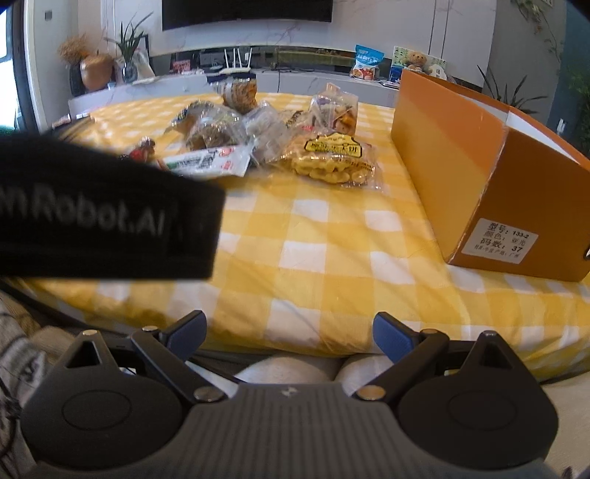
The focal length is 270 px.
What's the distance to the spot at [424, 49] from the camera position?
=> Approx. 1348 millimeters.
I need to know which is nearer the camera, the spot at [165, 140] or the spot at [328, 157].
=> The spot at [328, 157].
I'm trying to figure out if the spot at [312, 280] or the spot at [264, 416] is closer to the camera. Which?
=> The spot at [264, 416].
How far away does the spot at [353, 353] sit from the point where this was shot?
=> Approx. 154 millimeters.
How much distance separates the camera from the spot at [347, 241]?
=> Approx. 206 millimeters.
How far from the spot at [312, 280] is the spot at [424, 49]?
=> Approx. 2014 millimeters.
